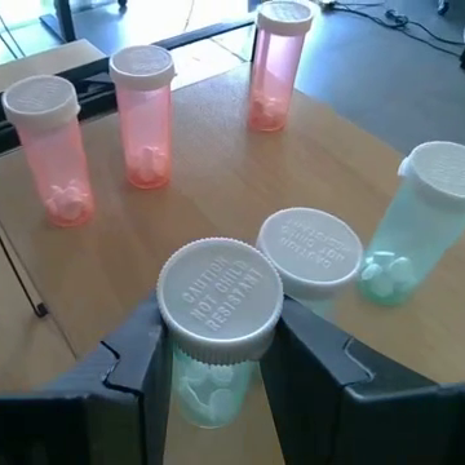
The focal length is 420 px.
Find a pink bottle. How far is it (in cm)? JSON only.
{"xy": [41, 107], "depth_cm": 15.2}
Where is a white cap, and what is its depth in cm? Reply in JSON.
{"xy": [218, 283], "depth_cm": 9.1}
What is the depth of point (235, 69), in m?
0.283
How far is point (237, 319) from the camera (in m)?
0.086
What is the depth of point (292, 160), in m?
0.224
